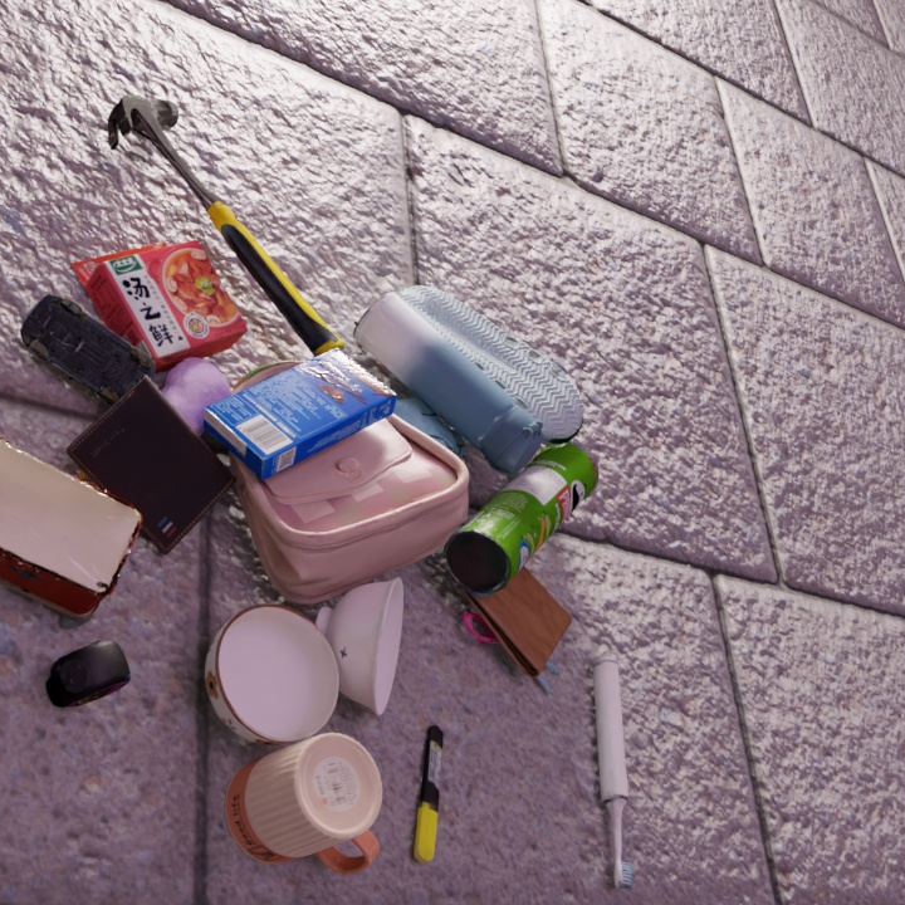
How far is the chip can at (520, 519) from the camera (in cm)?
115.5
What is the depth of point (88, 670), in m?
0.85
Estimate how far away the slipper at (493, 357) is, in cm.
123.6
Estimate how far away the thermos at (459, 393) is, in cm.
116.1
